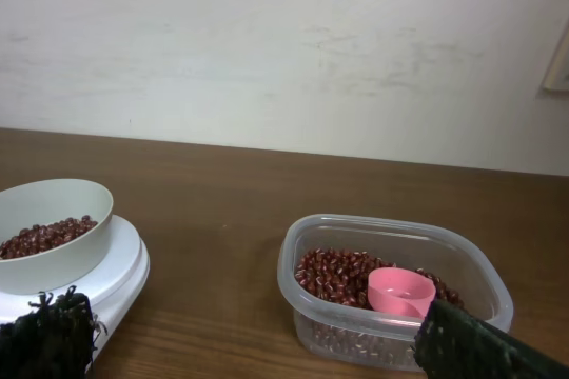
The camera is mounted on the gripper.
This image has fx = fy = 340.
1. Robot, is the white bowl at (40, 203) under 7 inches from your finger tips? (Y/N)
N
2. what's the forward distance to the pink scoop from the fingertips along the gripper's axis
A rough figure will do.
around 5 inches
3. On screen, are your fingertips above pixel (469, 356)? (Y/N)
Y
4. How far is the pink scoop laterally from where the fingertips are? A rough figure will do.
right 4 inches
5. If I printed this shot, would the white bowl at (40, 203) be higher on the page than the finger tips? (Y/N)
Y
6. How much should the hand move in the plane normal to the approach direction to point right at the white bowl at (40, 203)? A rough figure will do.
left 9 inches / down 3 inches
